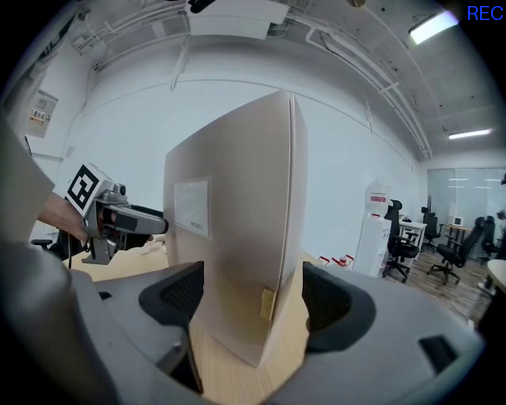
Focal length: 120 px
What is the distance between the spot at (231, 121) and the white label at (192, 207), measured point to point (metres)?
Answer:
0.080
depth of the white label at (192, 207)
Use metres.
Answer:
0.103
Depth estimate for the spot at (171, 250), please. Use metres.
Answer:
0.133
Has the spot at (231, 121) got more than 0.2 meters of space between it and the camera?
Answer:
no
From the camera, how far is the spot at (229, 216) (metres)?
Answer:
0.079
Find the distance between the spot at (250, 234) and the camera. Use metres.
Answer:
0.071
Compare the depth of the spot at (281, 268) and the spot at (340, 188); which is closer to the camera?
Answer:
spot at (281, 268)
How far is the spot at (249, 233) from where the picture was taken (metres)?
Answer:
0.071
